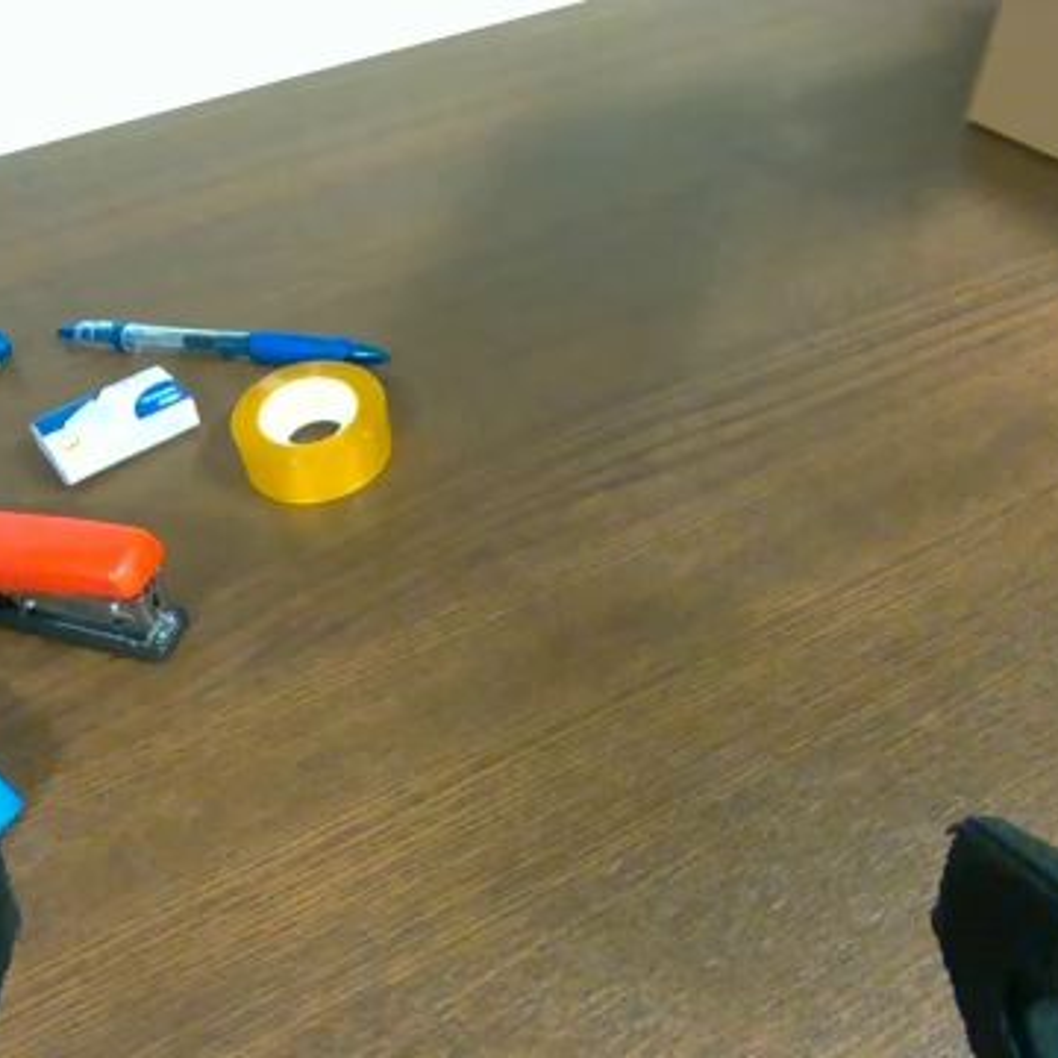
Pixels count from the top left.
<question>width of the tape roll at [312, 430]? Give it in meters.</question>
<answer>Around 0.050 metres.</answer>
